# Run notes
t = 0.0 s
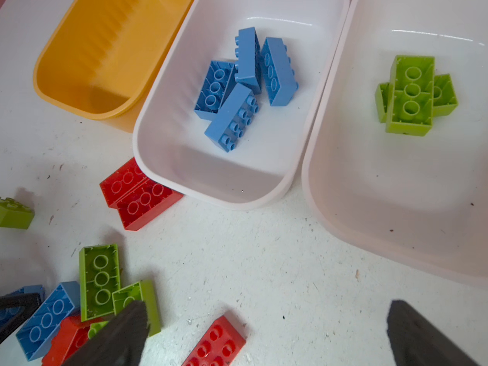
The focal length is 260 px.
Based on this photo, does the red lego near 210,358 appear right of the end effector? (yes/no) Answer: No
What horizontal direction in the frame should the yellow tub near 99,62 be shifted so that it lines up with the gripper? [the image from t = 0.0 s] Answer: right
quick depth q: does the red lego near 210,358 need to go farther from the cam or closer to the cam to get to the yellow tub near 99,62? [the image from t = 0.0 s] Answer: farther
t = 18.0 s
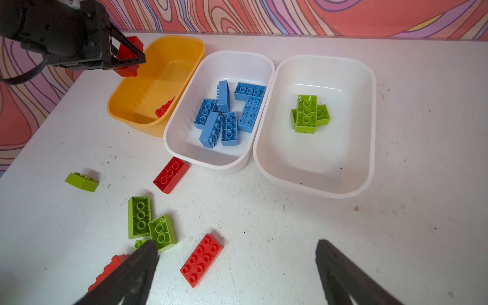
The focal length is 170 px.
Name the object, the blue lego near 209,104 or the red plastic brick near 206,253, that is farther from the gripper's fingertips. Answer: blue lego
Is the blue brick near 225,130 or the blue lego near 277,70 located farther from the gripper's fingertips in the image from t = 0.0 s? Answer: blue lego
